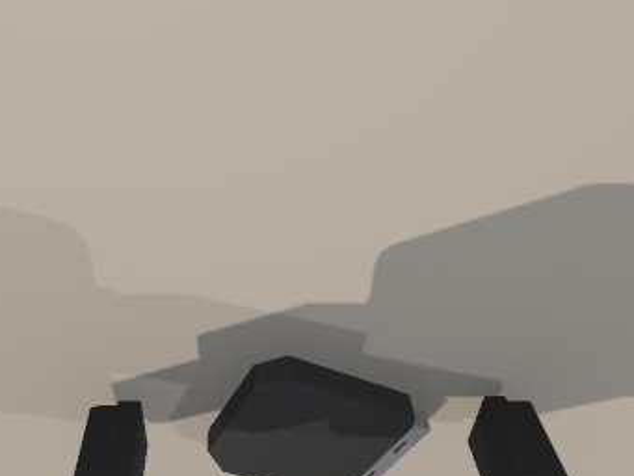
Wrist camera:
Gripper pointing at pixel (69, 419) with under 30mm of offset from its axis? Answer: No.
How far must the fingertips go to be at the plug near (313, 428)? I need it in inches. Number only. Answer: 0.2
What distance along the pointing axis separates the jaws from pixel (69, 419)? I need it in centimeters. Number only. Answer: 0.5
